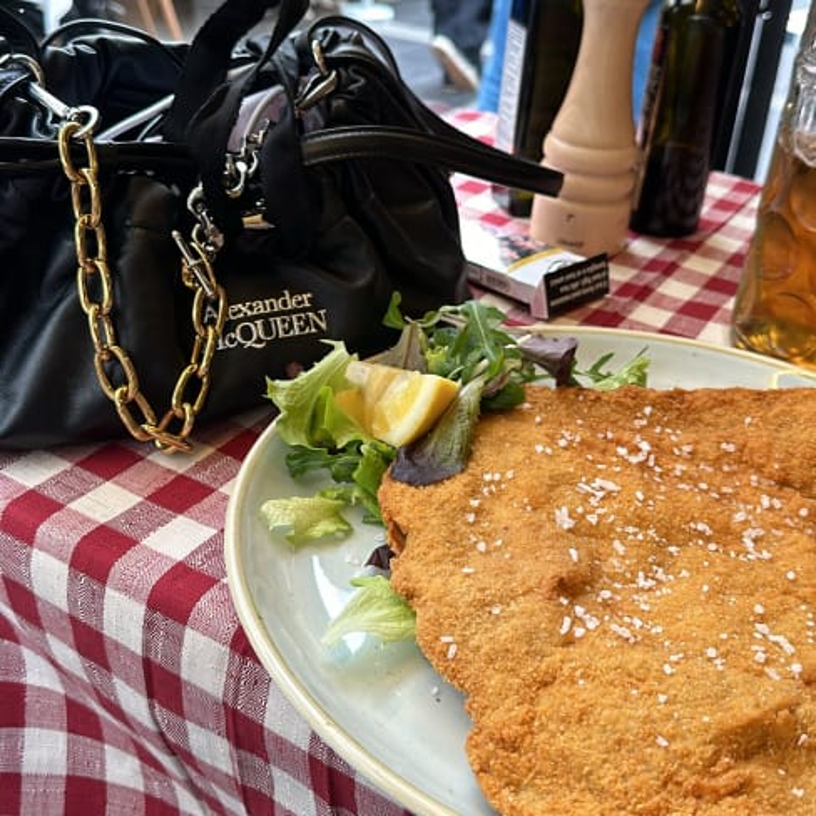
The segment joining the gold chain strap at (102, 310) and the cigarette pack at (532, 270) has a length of 0.295 m.
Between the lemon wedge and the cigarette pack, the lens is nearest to the lemon wedge.
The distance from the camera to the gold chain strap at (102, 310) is 0.644 m.
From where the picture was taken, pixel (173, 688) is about 0.604 m away.
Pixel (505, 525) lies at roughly 0.576 m from the camera.
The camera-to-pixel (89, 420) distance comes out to 0.658 m.
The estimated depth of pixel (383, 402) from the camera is 0.645 m.
